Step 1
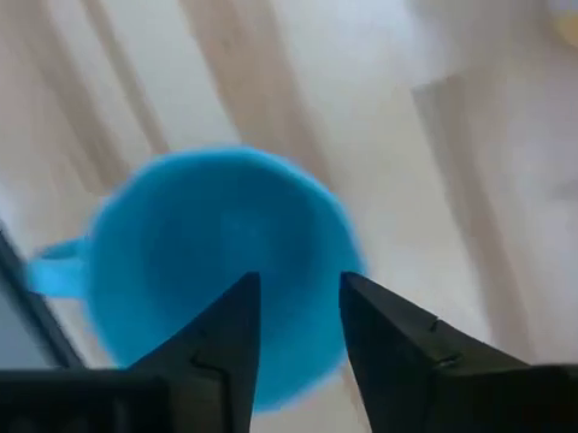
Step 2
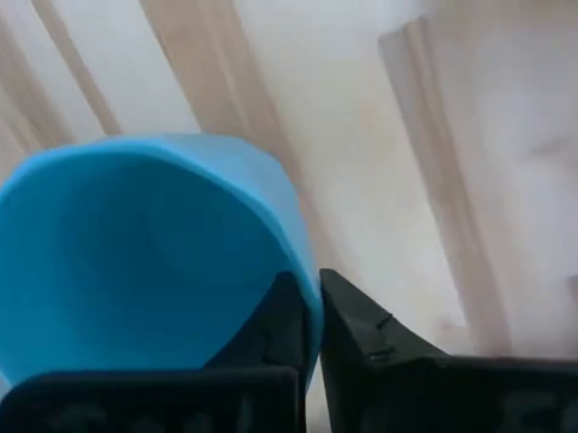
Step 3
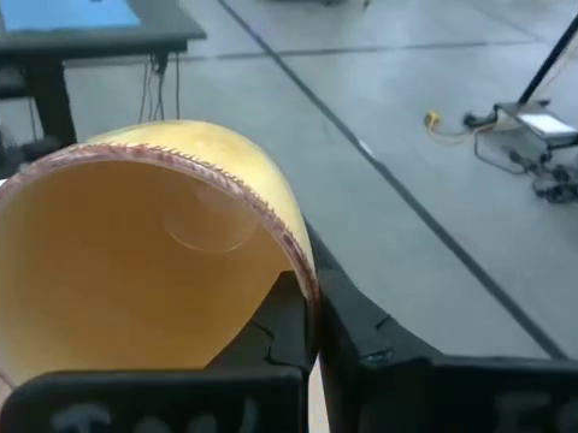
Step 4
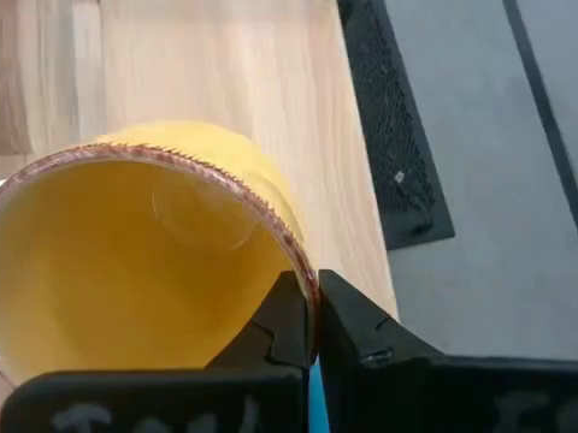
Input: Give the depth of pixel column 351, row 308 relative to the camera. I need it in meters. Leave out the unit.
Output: 0.081
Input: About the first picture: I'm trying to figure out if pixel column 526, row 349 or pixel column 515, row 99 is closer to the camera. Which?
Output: pixel column 515, row 99
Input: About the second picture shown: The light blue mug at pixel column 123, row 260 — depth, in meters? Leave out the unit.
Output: 0.153
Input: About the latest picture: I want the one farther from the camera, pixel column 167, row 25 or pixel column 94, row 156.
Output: pixel column 167, row 25
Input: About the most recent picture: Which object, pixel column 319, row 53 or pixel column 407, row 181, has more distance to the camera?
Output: pixel column 407, row 181
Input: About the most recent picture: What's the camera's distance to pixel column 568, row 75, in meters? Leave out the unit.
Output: 1.856
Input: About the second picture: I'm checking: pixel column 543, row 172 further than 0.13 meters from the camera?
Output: Yes
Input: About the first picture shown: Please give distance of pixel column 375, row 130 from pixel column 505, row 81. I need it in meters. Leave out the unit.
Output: 0.065
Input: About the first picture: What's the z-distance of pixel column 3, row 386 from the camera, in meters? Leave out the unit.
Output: 0.033
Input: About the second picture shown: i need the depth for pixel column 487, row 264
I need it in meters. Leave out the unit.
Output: 0.214
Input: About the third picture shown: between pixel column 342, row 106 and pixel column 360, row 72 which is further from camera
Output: pixel column 360, row 72
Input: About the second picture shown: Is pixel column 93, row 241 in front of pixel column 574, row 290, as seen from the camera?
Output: Yes
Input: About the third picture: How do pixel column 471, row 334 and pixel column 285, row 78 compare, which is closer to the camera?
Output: pixel column 471, row 334
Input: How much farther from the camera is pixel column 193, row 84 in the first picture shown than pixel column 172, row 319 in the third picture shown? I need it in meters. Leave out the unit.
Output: 0.046
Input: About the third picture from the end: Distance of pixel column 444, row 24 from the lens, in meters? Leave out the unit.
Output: 0.171
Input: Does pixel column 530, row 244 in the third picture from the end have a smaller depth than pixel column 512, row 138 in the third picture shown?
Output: Yes
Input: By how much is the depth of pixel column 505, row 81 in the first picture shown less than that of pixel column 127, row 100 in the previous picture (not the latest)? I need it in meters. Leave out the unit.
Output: 2.217
